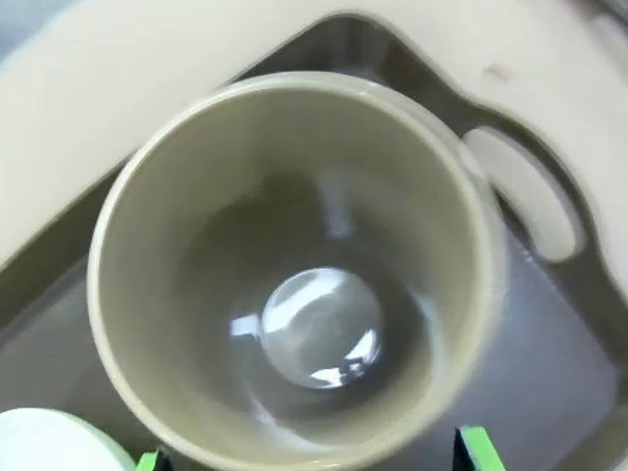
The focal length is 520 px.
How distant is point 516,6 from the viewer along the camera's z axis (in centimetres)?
31.2

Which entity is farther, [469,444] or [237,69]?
[237,69]

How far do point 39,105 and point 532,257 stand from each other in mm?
303

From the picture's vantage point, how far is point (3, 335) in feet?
0.823

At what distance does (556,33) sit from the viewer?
30.9 cm

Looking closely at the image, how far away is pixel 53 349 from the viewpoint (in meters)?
0.249

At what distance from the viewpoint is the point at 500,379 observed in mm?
253

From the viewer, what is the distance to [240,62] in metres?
0.289

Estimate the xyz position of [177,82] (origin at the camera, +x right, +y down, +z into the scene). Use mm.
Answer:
(-78, -89, 286)

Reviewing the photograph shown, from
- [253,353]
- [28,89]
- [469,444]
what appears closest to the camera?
[469,444]

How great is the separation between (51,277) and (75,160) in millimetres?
68

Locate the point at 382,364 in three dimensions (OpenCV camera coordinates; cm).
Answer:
(3.2, 5.8, 23.1)

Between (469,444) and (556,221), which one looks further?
(556,221)

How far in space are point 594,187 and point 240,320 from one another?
0.223 m

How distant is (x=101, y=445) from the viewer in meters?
0.210

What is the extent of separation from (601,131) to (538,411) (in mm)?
179

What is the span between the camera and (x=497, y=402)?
250 millimetres
